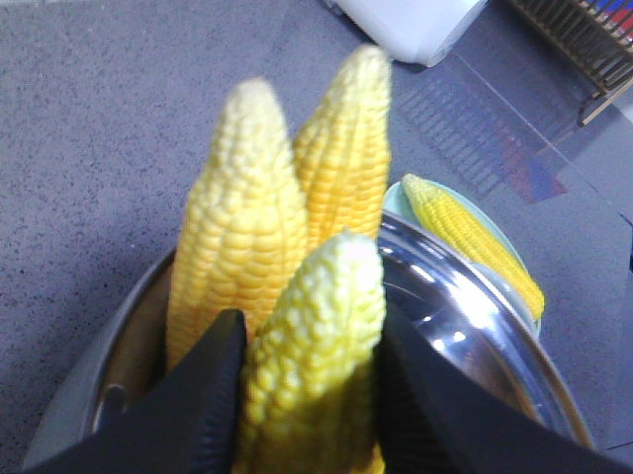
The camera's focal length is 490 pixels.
Operator: Which has the lower depth value, the spot at pixel 512,181 or the spot at pixel 482,65?
Robot: The spot at pixel 512,181
Operator: How far from the spot at pixel 482,65 is the spot at pixel 512,181?
Robot: About 32.6 centimeters
Operator: Work out how far the spot at pixel 75,358 is from the camera's viewpoint.
Robot: About 27.5 centimeters
Operator: What depth does the camera see the spot at pixel 406,157 at?
Robot: About 58.8 centimeters
